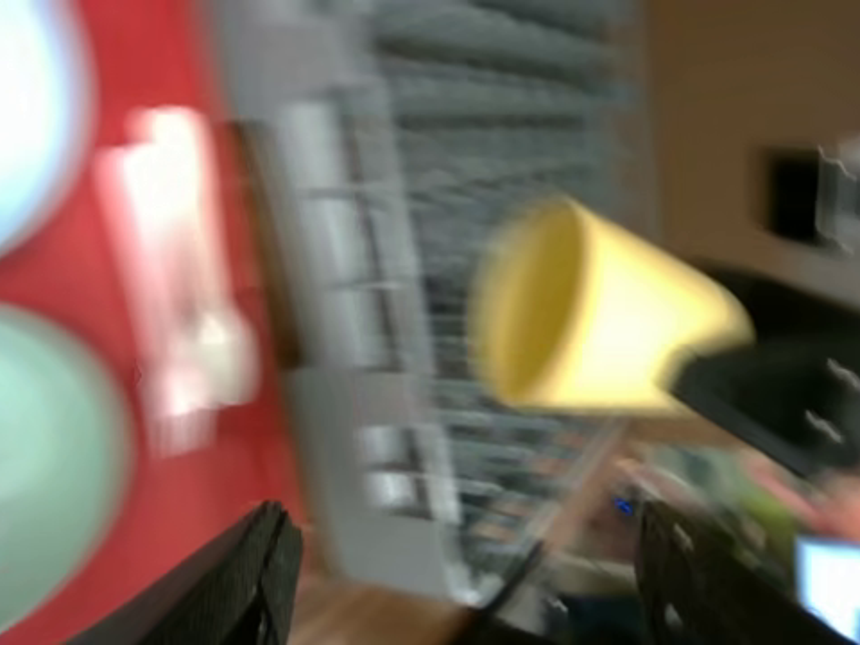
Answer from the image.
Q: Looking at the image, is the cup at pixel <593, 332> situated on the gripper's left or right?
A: right
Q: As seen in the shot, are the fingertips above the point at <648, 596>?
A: yes
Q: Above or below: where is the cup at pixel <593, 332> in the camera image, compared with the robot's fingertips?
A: above
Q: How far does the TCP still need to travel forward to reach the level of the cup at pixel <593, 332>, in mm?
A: 89 millimeters
